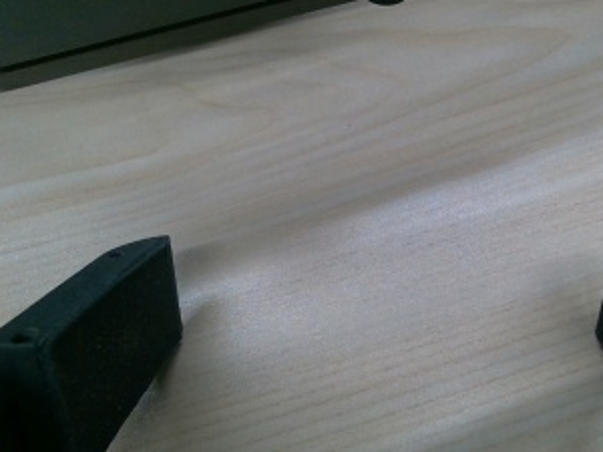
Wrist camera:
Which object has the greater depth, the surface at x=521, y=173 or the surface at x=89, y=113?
the surface at x=89, y=113
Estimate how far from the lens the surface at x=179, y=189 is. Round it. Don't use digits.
sixteen centimetres
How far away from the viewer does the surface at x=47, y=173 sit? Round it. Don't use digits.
seventeen centimetres
